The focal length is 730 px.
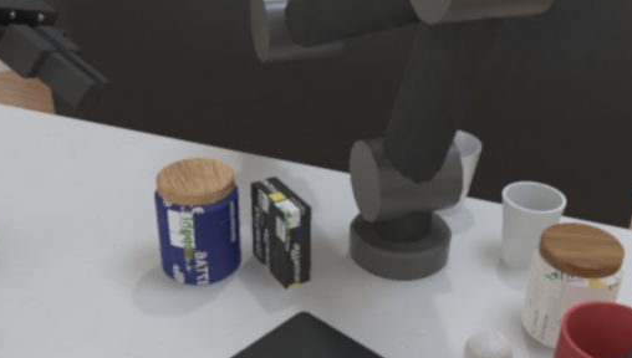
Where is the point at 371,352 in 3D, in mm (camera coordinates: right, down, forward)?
(50, 156, 654)

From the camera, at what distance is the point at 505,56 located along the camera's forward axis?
43.76 inches

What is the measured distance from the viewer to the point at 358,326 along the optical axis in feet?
2.308

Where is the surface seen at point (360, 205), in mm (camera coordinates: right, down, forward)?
(47, 29, 776)

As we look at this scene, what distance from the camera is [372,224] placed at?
78.8 centimetres

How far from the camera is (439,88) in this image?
0.628 meters

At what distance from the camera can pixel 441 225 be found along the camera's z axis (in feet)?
2.627

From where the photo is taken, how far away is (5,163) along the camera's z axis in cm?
99.1

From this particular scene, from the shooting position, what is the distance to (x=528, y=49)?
43.06 inches

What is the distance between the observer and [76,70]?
50.8 cm

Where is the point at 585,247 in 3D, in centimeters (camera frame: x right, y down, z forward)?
(24.1, 6.2, 64.8)

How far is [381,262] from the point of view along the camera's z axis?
2.492 ft
